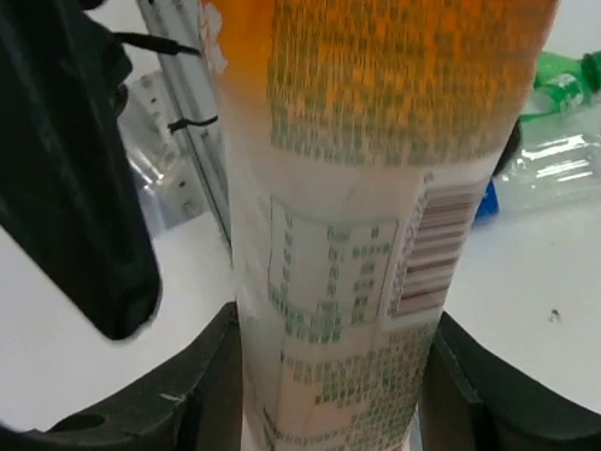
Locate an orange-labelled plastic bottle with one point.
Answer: (362,168)
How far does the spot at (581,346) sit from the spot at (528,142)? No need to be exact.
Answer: The distance is about 0.15m.
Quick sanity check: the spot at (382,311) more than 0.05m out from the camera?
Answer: Yes
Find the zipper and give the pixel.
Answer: I don't see the zipper anywhere in the frame.
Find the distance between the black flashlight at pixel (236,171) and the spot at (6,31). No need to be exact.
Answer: I'd need a view that shows the black flashlight, and this one doesn't.
